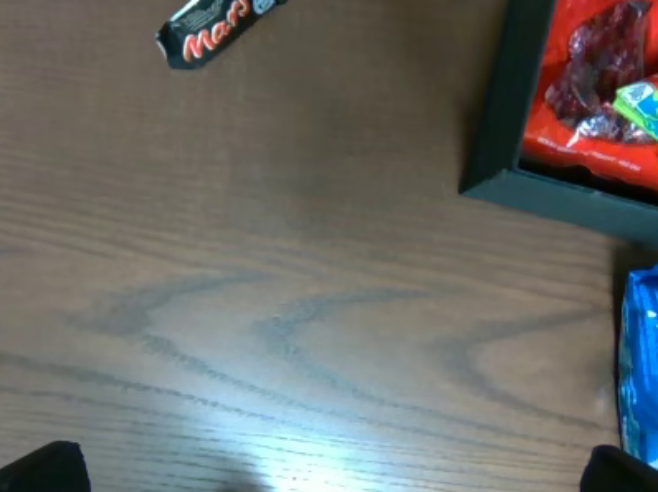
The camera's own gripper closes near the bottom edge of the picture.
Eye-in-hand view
Please tell me if, in the camera image, the end effector must shift up or down to be aimed at the small sweet at (x=224, y=10).
=> up
Please tell me if, in the camera image, the end effector must shift up or down to be aimed at the red snack packet.
=> up
What is the lateral distance, with direction, from the gripper tips to the small sweet at (x=224, y=10)?
=> 6.0 centimeters to the left
right shift needed to reach the red snack packet? (yes/no)
=> yes
Robot, how far forward along the approach axis is the red snack packet from your fingertips?
=> around 25.4 centimeters
